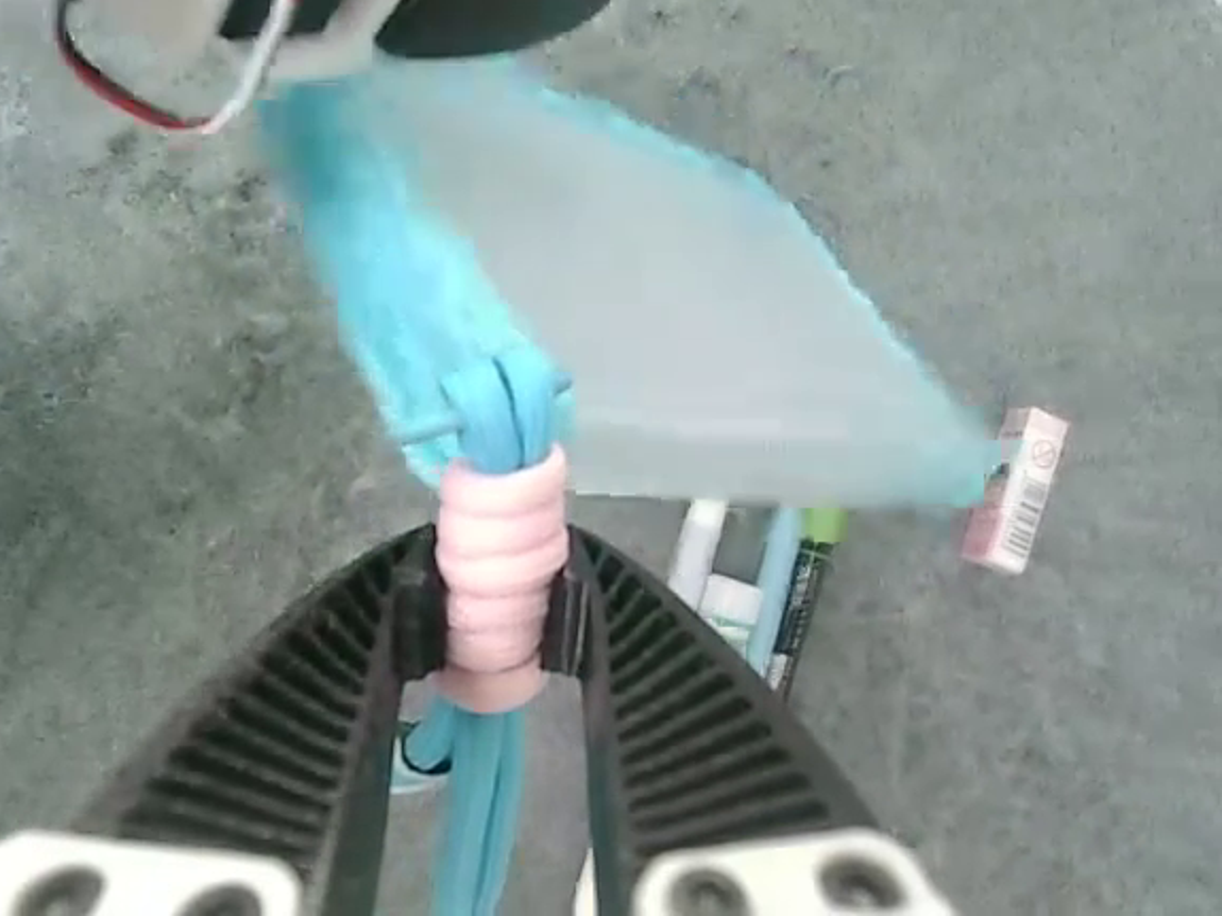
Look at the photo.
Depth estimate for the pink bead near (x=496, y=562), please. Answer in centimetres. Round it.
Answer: 12 cm.
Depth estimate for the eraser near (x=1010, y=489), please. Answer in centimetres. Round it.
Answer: 36 cm.
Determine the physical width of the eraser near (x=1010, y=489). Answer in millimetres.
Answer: About 25 mm, judging by the image.
